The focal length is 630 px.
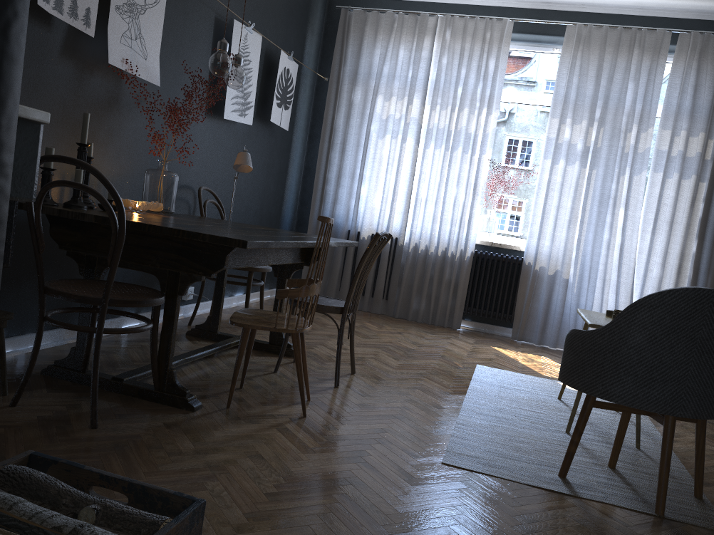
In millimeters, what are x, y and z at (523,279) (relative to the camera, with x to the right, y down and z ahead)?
(1476, 108, 5613)

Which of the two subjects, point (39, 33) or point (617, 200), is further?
point (617, 200)

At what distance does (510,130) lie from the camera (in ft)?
19.6

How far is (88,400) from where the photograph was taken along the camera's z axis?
97.0 inches

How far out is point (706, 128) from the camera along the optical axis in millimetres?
5207

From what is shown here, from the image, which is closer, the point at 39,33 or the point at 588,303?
the point at 39,33

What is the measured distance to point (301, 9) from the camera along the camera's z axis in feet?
18.3

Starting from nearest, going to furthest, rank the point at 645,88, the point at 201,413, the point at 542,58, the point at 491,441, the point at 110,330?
1. the point at 110,330
2. the point at 201,413
3. the point at 491,441
4. the point at 645,88
5. the point at 542,58

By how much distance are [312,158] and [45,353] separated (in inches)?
146

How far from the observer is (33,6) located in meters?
2.74

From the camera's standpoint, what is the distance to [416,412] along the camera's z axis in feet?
9.77

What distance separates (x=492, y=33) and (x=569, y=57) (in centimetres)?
70

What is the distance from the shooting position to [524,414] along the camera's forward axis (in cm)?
324

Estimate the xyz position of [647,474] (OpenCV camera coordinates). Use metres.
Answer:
(1.20, 0.85, 2.60)

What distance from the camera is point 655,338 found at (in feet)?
7.09

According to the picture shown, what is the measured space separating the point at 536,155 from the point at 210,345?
12.5ft

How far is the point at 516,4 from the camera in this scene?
224 inches

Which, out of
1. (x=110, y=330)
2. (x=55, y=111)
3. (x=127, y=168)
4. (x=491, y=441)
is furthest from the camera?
(x=127, y=168)

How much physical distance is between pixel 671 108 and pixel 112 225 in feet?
15.7

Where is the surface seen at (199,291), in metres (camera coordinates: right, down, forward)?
(-1.04, 0.16, 4.17)

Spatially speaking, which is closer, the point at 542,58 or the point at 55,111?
the point at 55,111

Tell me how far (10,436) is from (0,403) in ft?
1.07

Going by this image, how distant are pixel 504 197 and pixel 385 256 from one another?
128 centimetres
